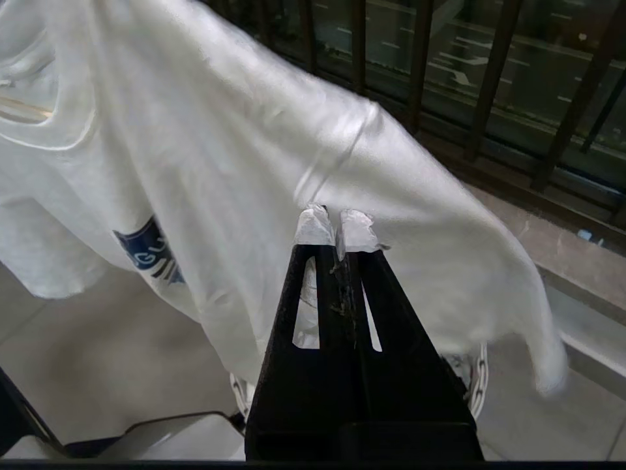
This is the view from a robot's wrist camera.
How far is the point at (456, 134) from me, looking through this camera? Close to 0.841 m.
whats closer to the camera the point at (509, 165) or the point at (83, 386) The nearer one is the point at (509, 165).
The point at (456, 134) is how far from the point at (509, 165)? ~0.120 m
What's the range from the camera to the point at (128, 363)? Its depth is about 0.988 m.
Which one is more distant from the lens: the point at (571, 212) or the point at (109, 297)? That's the point at (109, 297).
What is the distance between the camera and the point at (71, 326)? Close to 1.059 m.
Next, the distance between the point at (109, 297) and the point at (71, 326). It comes to 0.113 m.
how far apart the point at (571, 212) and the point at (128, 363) Close to 0.975 m.
